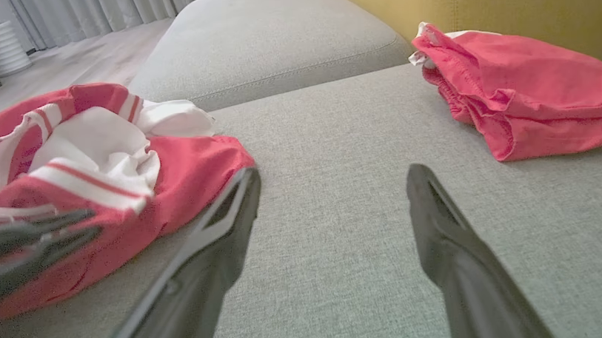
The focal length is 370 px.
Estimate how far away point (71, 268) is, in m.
0.210
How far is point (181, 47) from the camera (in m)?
0.788
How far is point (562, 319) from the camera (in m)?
0.169
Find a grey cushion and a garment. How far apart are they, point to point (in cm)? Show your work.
Grey cushion: at (266, 38), depth ≈ 70.9 cm
Garment: at (550, 101), depth ≈ 25.2 cm
Gap in the image plane ≈ 32.9 cm
Depth gap = 70.9 − 25.2 = 45.7 cm
Total distance = √(gap in the image plane² + depth gap²) = √(32.9² + 45.7²) = 56.3 cm
